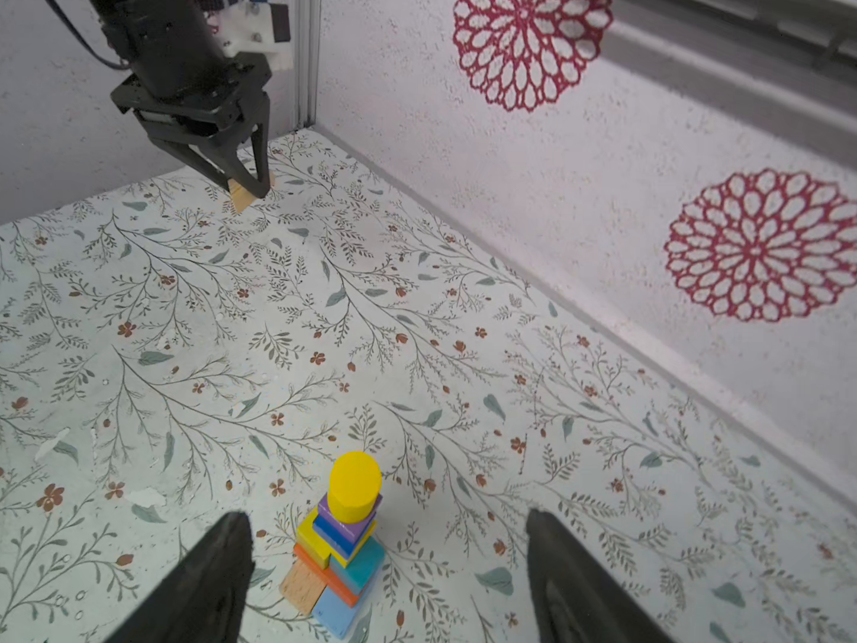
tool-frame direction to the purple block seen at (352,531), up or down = down
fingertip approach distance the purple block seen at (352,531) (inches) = 3.7
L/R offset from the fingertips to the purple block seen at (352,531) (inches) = 0.8 left
